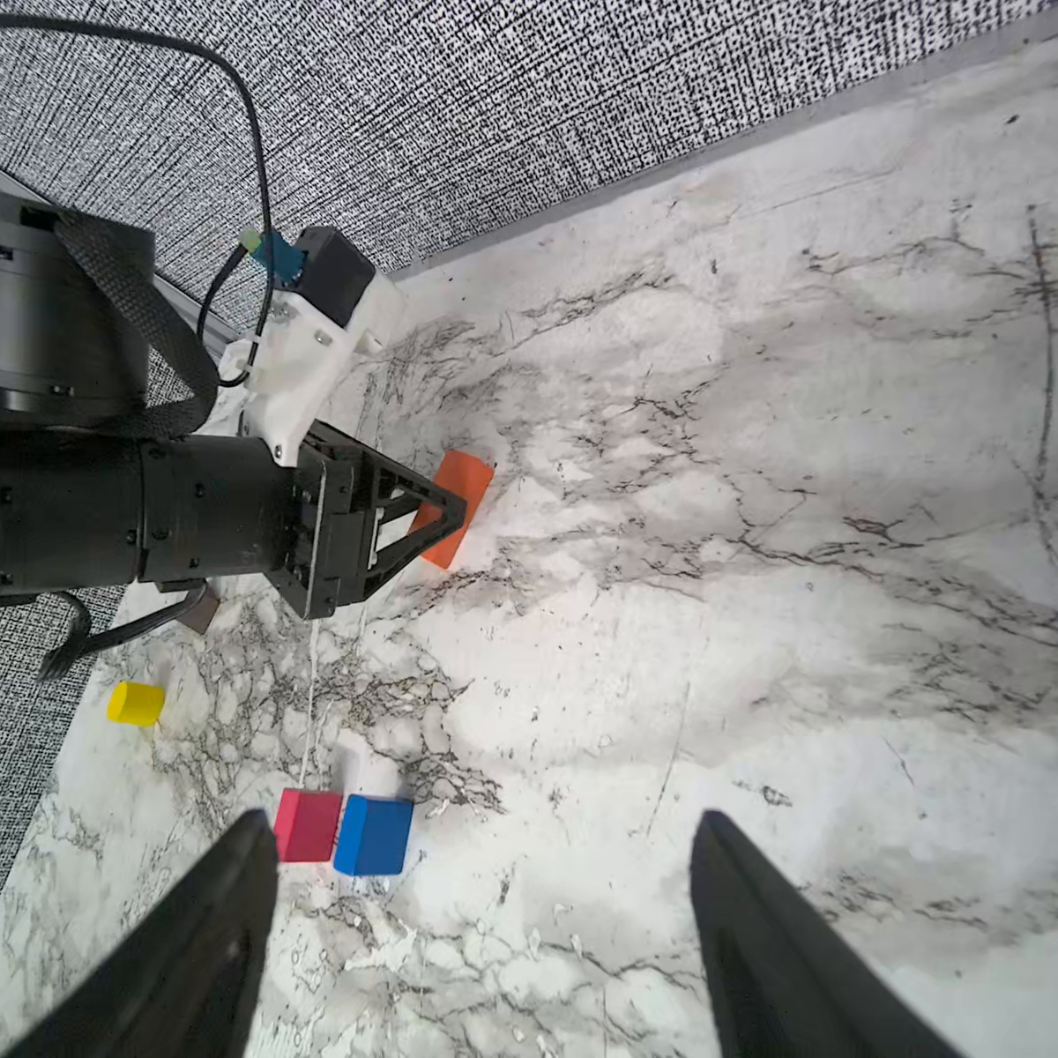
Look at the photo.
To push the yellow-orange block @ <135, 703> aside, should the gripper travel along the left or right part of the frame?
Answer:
Left.
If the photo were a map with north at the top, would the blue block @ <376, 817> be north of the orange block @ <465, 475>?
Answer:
No.
